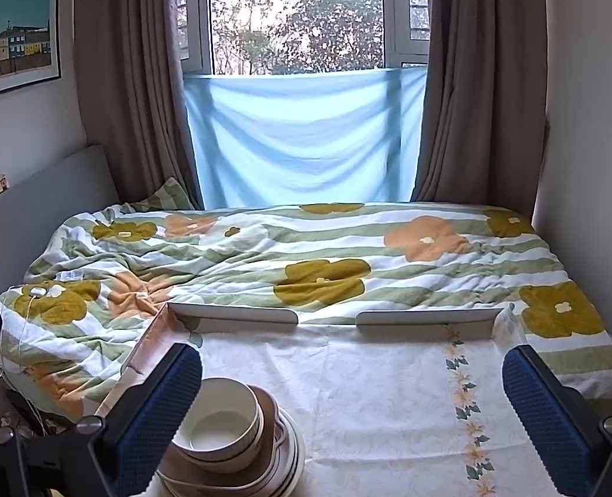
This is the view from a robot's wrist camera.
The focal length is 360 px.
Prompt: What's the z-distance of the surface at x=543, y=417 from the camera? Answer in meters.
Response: 0.075

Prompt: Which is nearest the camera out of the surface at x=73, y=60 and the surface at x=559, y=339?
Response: surface at x=559, y=339

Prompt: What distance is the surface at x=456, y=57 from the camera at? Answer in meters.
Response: 1.185

